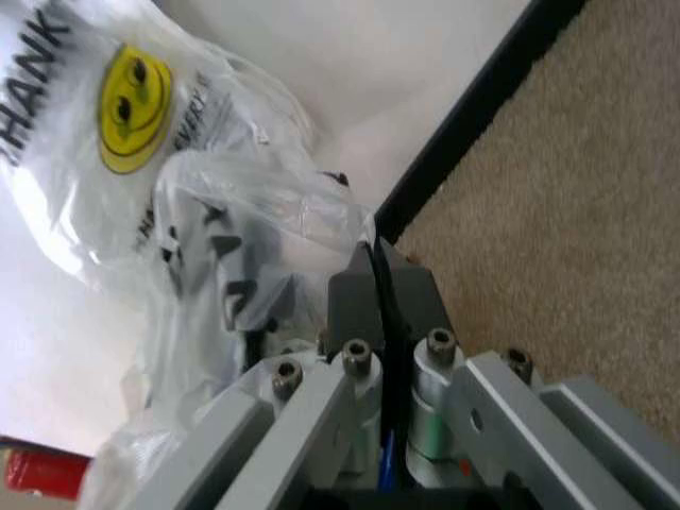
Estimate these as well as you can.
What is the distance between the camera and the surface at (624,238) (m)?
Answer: 0.279 meters
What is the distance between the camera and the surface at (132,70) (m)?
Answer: 0.361 meters
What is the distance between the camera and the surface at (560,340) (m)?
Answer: 0.296 meters
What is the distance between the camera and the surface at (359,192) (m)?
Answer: 0.489 meters
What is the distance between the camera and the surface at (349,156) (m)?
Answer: 0.457 meters
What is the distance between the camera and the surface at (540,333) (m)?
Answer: 0.312 meters
